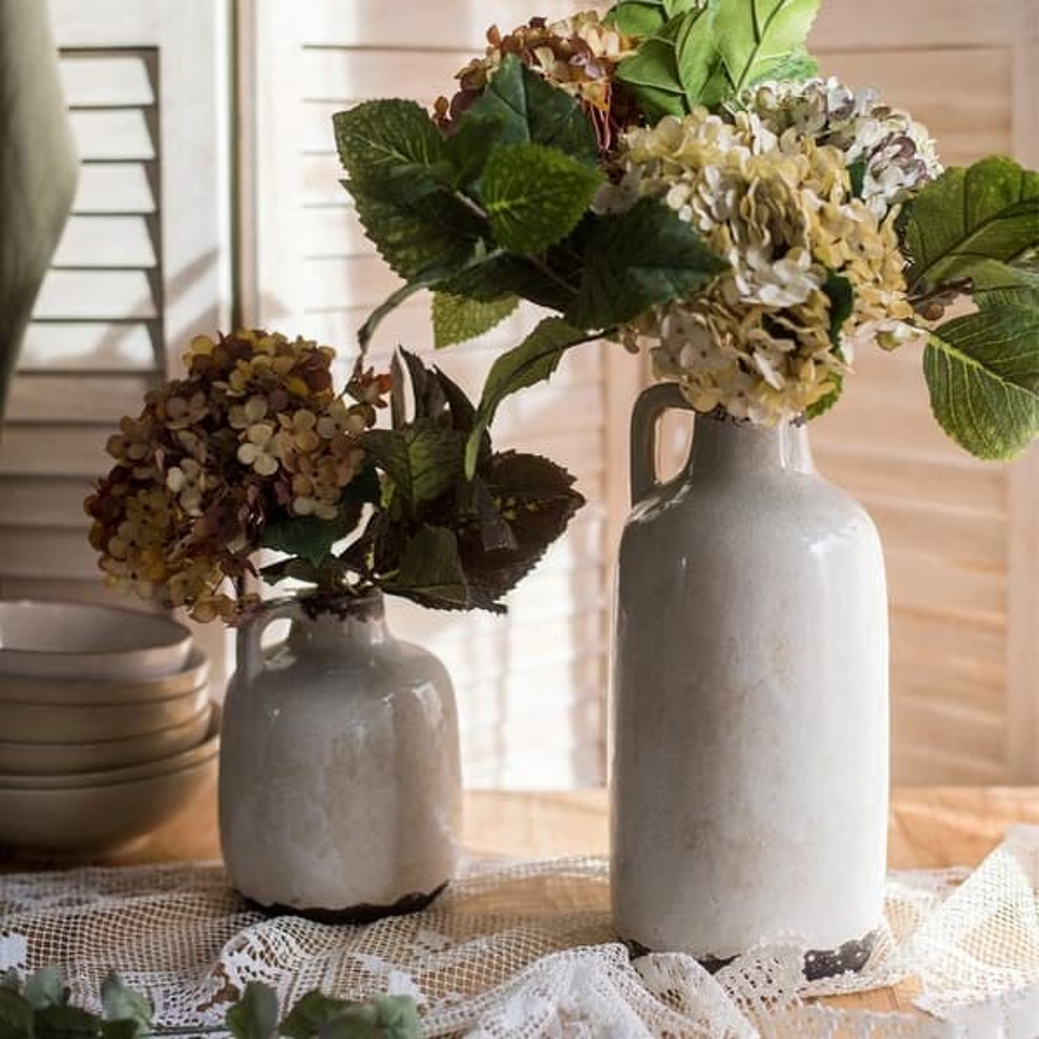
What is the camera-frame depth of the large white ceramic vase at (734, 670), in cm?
176.7
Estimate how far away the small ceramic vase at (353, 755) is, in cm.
187.0
